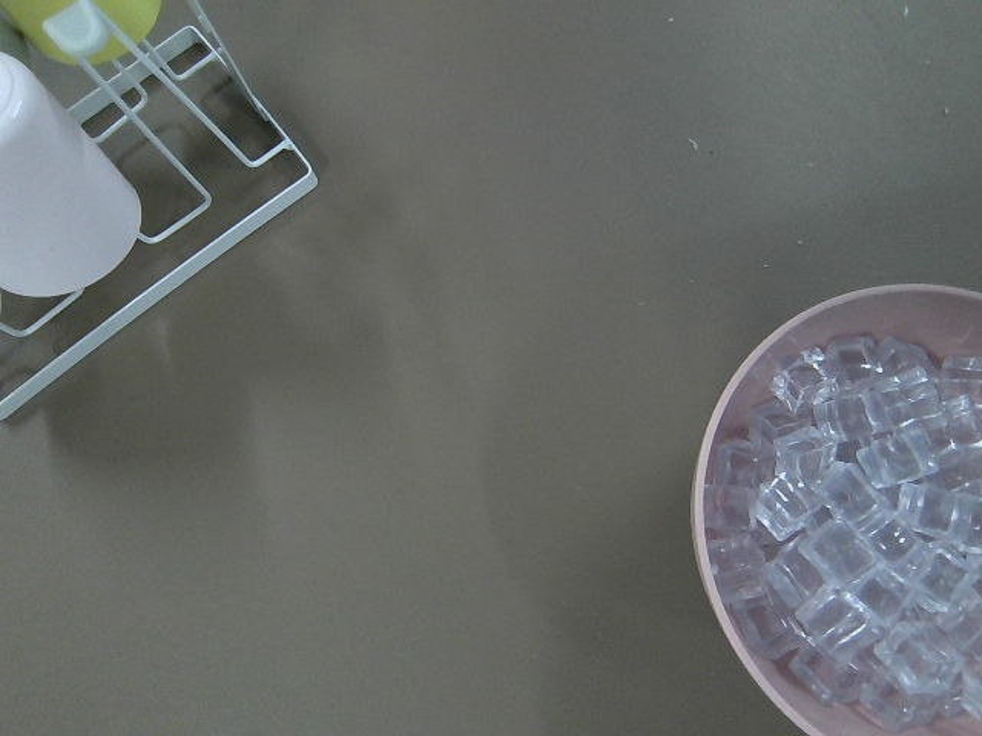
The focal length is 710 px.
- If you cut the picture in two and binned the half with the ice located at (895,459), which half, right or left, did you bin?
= right
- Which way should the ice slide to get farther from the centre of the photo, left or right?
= right
